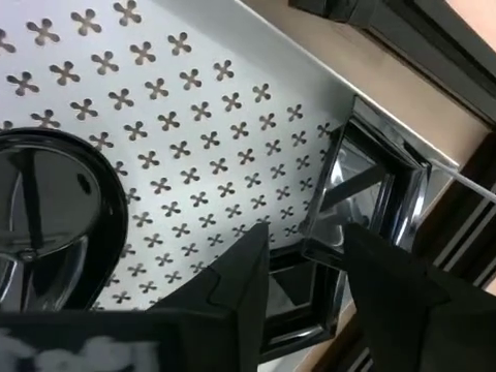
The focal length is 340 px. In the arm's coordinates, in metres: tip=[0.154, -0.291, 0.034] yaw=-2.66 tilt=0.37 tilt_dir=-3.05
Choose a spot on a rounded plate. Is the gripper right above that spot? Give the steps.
Rounded plate: pixel (30, 227)
Spot straight below the gripper: (275, 185)
Gap right in the picture ≈ -0.084 m
Gap up in the picture ≈ 0.008 m (as if seen from straight overhead; perspective puts the point's pixel below the landing spot)
Picture right, in the arm's axes = (cos(yaw), sin(yaw)) = (cos(-2.66), sin(-2.66)) = (-0.886, -0.463)
Picture up, in the arm's axes = (-sin(yaw), cos(yaw)) = (0.463, -0.886)
Move = gap right × picture right + gap up × picture up = -0.084 × (-0.886, -0.463) + 0.008 × (0.463, -0.886) = (0.078, 0.032) m
New position = tip + move = (0.154, -0.291) + (0.078, 0.032) = (0.232, -0.259) m
Length of the move = √(0.078² + 0.032²) = 0.084 m
Lined up (within 0.02 m)? 0.084 ≥ 0.02, so no
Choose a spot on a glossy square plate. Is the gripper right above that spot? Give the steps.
Glossy square plate: pixel (361, 196)
Spot straight below the gripper: (275, 185)
Gap right in the picture ≈ 0.038 m
Gap up in the picture ≈ -0.009 m
Picture right, in the arm's axes = (cos(yaw), sin(yaw)) = (cos(-2.66), sin(-2.66)) = (-0.886, -0.463)
Picture up, in the arm's axes = (-sin(yaw), cos(yaw)) = (0.463, -0.886)
Move = gap right × picture right + gap up × picture up = 0.038 × (-0.886, -0.463) + (-0.009) × (0.463, -0.886) = (-0.038, -0.010) m
New position = tip + move = (0.154, -0.291) + (-0.038, -0.010) = (0.116, -0.301) m
Length of the move = √((-0.038)² + (-0.010)²) = 0.039 m
Lined up (within 0.02 m)? 0.039 ≥ 0.02, so no
